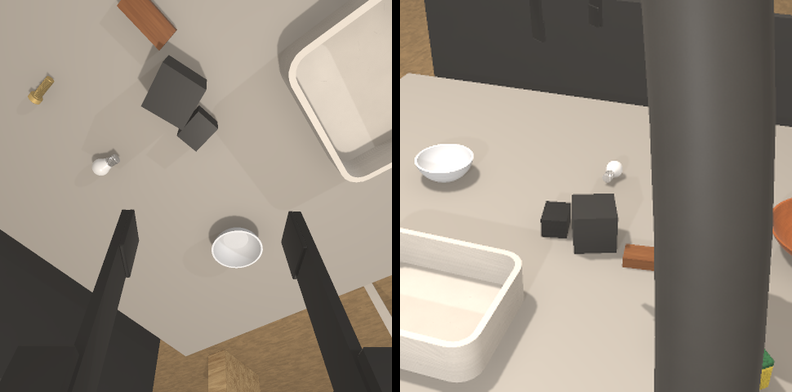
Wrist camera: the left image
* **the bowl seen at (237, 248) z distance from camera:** 498 mm
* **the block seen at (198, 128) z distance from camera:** 360 mm
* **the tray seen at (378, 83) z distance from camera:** 343 mm
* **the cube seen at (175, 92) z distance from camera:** 312 mm
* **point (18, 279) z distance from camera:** 598 mm
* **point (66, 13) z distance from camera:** 323 mm
